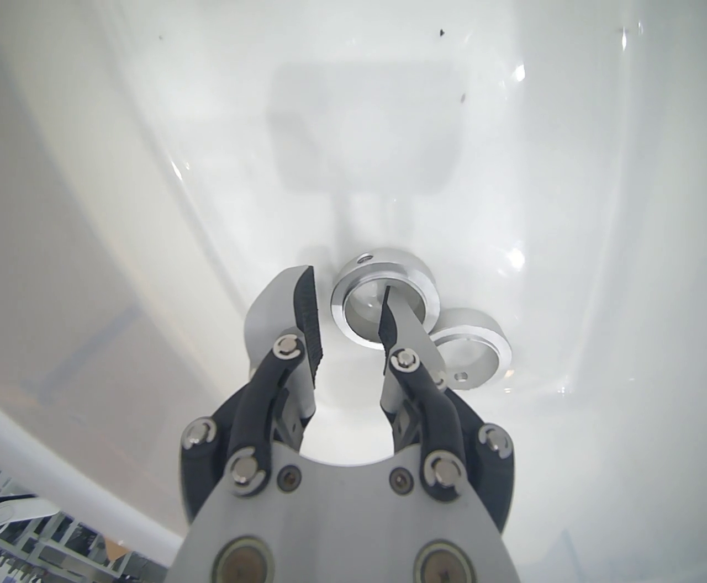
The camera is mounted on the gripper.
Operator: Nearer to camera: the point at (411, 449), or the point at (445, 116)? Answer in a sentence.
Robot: The point at (411, 449) sits closer.
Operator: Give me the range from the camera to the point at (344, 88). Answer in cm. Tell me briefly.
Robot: About 8.9 cm from the camera.
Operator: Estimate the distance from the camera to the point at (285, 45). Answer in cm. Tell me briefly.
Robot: Roughly 8.4 cm from the viewpoint.
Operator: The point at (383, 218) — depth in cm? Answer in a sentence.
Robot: It's roughly 11.2 cm from the lens.
